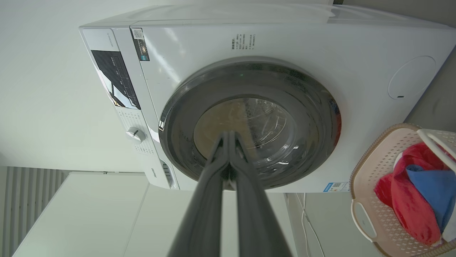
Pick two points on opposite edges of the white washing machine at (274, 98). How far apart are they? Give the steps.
True size ~ 81.2 cm
Opposite edges: (110, 98), (419, 98)
Apparent size = 419 - 110 = 309 px
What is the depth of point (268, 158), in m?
0.619
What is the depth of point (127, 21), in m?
0.381
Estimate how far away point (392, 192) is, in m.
0.414
